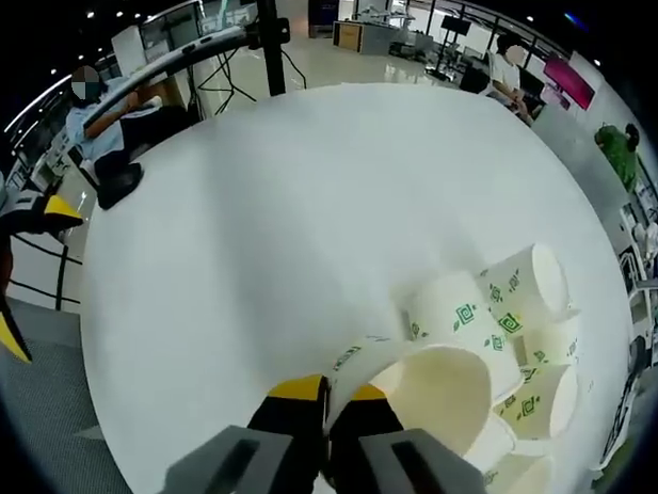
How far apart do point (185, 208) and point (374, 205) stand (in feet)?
0.66

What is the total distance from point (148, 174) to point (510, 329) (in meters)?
0.45

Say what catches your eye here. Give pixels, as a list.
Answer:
- tripod pole (269, 41)

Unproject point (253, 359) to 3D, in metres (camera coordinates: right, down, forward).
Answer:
(-0.055, 0.081, 0.141)

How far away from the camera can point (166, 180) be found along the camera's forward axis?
0.751ft

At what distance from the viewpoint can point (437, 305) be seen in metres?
0.12

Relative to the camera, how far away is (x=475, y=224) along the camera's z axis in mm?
212

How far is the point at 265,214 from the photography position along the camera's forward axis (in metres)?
0.20

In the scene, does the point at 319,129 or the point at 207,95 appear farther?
the point at 207,95

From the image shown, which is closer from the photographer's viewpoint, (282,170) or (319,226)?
(319,226)

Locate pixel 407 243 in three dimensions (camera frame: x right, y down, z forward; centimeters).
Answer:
(7.1, -0.4, 19.4)

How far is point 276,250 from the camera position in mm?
185

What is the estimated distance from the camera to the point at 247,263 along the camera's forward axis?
178mm

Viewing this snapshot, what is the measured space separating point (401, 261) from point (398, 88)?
442 mm

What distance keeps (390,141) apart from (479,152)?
0.17 metres

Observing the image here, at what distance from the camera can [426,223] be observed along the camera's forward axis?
0.677 feet

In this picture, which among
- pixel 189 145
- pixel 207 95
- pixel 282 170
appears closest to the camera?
pixel 282 170

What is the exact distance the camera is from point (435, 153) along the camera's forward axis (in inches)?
10.60
